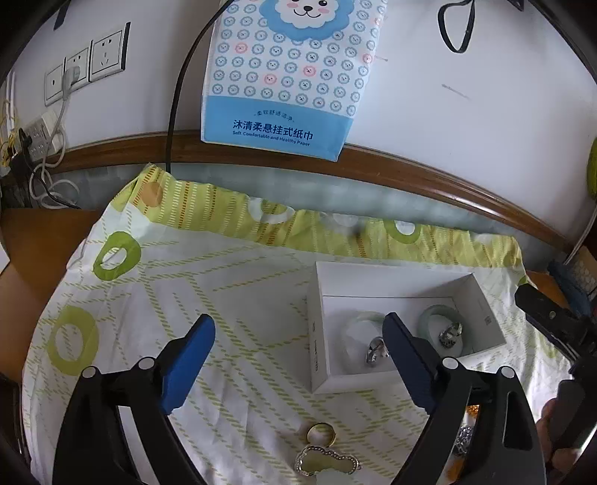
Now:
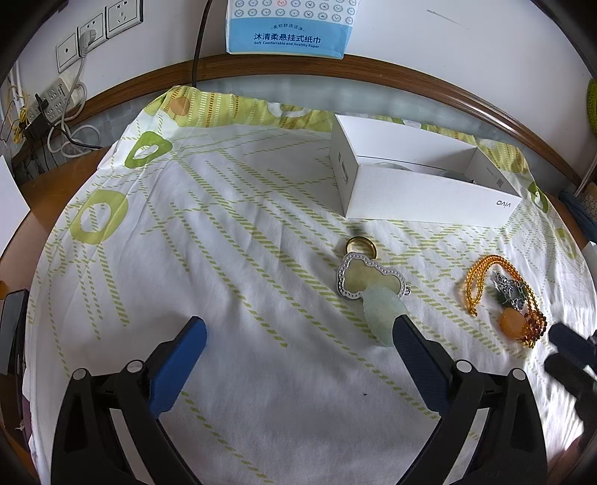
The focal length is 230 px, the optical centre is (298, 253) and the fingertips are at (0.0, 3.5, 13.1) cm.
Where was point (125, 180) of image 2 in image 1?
[93, 297]
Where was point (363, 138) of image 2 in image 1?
[345, 284]
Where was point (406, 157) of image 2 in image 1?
[390, 295]
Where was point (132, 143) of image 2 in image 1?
[99, 247]
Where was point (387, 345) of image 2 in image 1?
out of view
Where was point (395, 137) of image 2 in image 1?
[381, 280]
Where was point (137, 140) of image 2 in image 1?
[104, 243]
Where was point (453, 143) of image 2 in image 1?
[442, 274]
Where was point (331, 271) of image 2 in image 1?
[291, 452]
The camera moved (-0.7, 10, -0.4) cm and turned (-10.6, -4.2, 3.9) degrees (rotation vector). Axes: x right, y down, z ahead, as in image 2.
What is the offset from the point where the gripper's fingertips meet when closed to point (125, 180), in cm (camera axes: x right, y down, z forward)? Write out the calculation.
Match in image 1: (93, 297)
Lens distortion: too large to triangulate
Depth by eye ≈ 17.7 cm
Right of the camera ≈ -17.8 cm
Down from the camera ≈ -7.5 cm
Offset = (right, down, depth) − fingertips = (-17.8, -7.5, 17.7) − (0.0, 3.5, 13.1) = (-17.8, -11.0, 4.6) cm
Between the fingers? no
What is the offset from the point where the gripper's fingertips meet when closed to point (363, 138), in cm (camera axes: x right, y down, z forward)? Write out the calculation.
Match in image 1: (345, 284)
Lens distortion: too large to triangulate
Depth by eye ≈ 20.1 cm
Right of the camera ≈ 6.5 cm
Down from the camera ≈ -11.4 cm
Offset = (right, down, depth) − fingertips = (6.5, -11.4, 20.1) − (0.0, 3.5, 13.1) = (6.5, -14.9, 7.0) cm
Between the fingers? no
